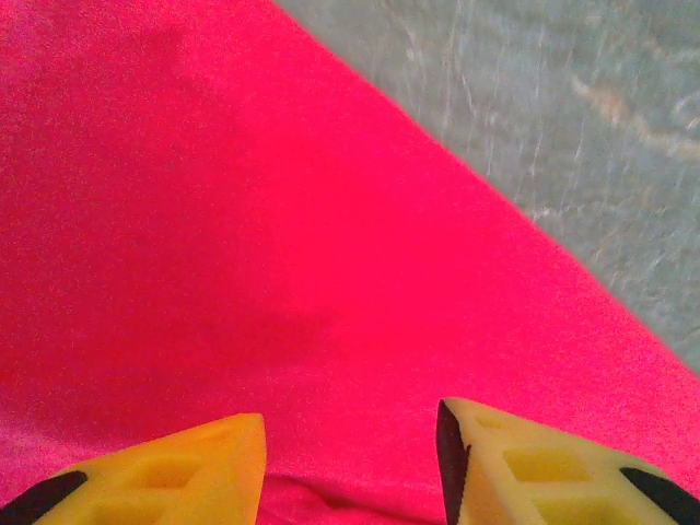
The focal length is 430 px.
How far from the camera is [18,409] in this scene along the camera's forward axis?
111mm

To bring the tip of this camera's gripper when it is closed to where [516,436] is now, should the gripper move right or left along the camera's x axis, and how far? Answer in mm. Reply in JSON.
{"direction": "right", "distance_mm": 28}

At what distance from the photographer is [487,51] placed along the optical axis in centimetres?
14.3

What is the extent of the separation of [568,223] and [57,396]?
187 mm

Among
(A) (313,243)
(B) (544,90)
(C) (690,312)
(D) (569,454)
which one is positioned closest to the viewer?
(D) (569,454)

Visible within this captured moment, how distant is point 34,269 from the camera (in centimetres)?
10.4

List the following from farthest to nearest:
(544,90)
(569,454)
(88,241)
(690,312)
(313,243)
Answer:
(690,312)
(544,90)
(313,243)
(88,241)
(569,454)

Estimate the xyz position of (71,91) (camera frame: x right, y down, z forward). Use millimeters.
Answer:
(-63, -40, 99)

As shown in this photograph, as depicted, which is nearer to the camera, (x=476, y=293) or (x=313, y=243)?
(x=313, y=243)

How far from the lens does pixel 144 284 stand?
11.5cm

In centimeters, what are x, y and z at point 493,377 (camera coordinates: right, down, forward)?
(6.2, 4.7, 17.7)

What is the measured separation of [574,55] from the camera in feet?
0.52

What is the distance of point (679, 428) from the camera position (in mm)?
250

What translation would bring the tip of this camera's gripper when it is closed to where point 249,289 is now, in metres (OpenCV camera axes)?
(-0.029, -0.027, 0.032)

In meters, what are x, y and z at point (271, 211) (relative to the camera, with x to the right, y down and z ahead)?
(-0.021, -0.015, 0.123)

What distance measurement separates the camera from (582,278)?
0.612 feet

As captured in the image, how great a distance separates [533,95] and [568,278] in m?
0.08

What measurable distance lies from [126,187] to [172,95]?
26mm

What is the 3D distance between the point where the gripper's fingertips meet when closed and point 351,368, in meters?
0.05

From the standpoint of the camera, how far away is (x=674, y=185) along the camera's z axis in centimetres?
20.0

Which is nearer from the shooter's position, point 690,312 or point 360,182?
point 360,182

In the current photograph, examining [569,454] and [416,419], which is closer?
[569,454]

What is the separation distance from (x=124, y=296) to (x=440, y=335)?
106 millimetres

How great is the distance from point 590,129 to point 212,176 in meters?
0.15

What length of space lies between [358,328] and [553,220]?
9.3 centimetres

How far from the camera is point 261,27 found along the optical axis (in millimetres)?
112

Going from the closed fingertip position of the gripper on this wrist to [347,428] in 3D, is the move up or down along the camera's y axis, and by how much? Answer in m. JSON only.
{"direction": "down", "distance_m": 0.024}
